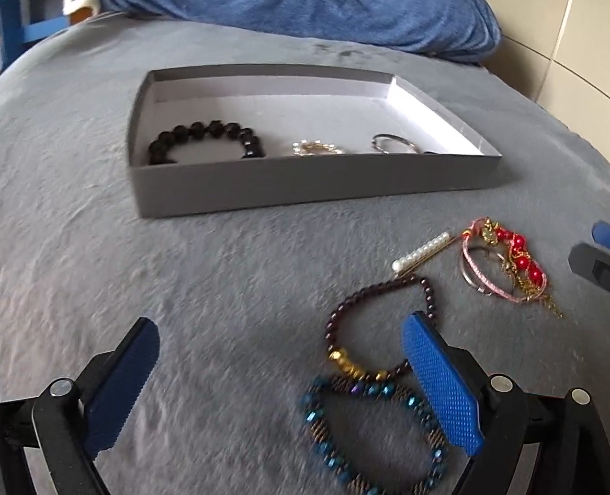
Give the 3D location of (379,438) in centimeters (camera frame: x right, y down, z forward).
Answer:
(3.1, 7.7, 11.1)

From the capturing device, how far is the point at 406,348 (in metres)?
0.114

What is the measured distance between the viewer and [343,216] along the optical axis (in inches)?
7.88

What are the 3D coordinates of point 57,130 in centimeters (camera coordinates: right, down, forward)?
(-22.8, -10.6, 21.8)

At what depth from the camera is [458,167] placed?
22.4cm

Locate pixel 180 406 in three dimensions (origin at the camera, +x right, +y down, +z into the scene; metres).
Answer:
(-0.046, 0.062, 0.107)

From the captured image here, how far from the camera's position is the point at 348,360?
13.0cm

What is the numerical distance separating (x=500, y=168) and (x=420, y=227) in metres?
0.193

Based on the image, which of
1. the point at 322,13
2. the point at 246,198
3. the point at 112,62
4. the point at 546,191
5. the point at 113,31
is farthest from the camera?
the point at 322,13

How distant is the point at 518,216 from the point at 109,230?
31.8 cm

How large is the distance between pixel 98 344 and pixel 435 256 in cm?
18.9

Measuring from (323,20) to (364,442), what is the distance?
0.951m

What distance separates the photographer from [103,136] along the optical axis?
8.77 inches

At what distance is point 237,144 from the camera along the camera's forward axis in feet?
0.776

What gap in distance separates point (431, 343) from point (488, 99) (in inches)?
27.06

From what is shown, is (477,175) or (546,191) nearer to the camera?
(477,175)

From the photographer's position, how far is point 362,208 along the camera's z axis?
0.209 meters

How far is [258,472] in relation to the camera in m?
0.095

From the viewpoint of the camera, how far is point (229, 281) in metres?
0.152

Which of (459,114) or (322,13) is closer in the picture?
(459,114)

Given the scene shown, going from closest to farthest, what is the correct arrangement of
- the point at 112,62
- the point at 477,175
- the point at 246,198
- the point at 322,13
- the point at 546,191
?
the point at 246,198, the point at 477,175, the point at 546,191, the point at 112,62, the point at 322,13

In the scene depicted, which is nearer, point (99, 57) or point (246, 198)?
point (246, 198)

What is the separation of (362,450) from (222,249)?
118mm
